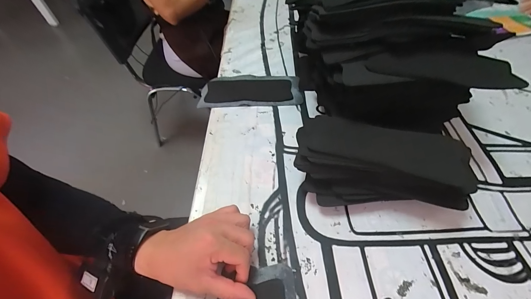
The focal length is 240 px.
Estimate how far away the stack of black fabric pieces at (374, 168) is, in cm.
34.8
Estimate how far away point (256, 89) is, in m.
0.526
